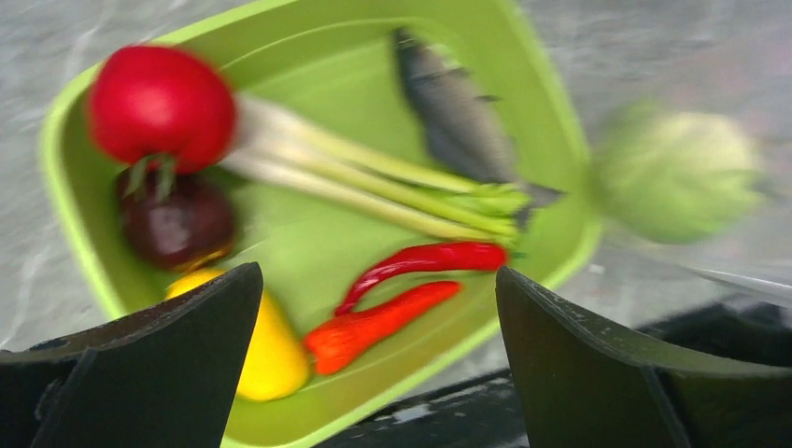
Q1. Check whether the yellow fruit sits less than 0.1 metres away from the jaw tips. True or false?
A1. False

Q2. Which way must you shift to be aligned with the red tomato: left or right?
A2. Should be left.

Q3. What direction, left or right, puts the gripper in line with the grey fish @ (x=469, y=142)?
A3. The answer is right.

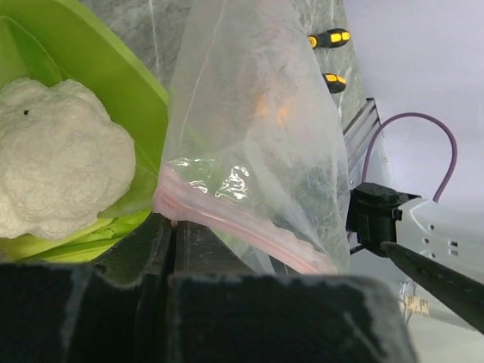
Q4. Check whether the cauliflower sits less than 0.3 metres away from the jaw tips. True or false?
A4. True

